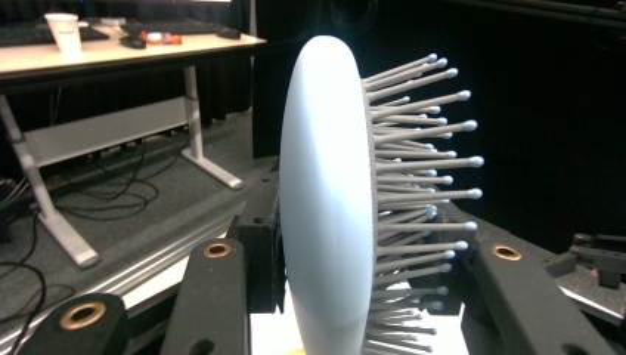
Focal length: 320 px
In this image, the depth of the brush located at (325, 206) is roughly 6.3 cm.
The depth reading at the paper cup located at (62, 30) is 87.9 cm.
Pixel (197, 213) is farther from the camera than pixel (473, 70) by 39.1 cm.
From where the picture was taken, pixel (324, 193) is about 6.3 cm away.
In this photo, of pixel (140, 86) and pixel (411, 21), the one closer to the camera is pixel (411, 21).
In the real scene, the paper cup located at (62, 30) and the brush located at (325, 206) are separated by 114.9 cm, point to point.
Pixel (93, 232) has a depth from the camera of 133.7 cm.
